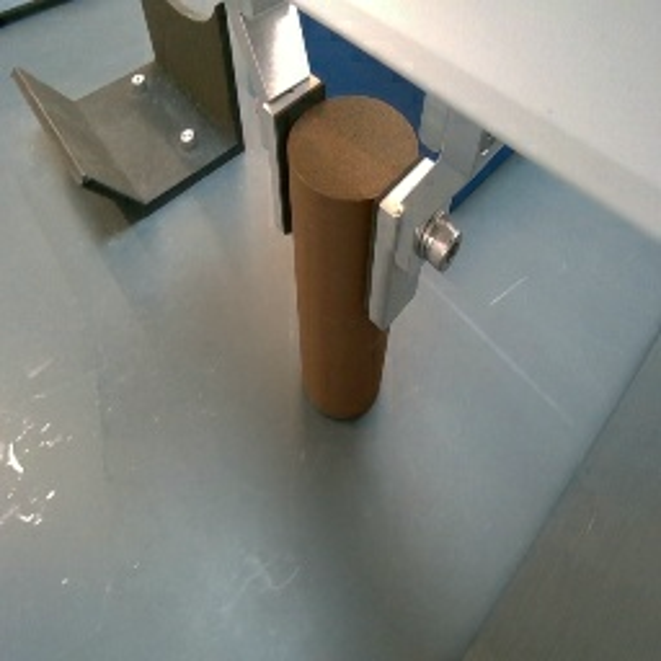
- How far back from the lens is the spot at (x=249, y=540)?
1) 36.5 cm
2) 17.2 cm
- 2
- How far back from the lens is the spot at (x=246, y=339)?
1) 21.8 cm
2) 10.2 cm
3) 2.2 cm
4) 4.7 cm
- 1
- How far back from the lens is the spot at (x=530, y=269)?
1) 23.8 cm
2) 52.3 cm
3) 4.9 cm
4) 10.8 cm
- 1
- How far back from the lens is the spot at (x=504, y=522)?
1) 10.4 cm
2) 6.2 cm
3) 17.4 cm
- 3
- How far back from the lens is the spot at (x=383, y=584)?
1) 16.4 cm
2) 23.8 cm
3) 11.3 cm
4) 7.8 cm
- 1
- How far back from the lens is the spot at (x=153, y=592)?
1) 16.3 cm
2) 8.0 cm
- 1
